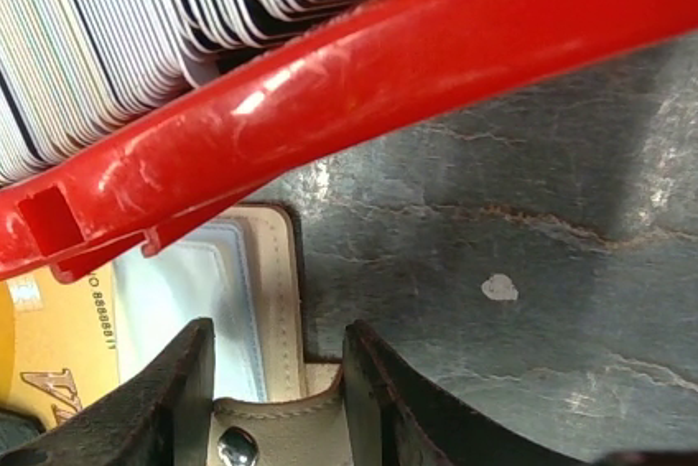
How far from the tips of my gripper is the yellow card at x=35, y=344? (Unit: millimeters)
73mm

